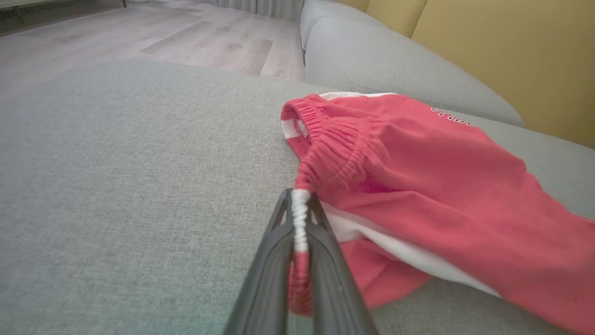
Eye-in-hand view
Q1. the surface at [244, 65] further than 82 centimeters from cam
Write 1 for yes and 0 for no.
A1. 1

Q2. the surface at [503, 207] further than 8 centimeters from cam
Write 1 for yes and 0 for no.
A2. 1

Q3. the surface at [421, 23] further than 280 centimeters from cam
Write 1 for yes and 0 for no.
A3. 0

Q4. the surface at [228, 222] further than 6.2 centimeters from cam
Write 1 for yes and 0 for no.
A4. 1

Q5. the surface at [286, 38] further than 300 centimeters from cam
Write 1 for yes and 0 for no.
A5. 0

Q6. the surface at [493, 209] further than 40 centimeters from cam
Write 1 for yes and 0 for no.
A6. 0

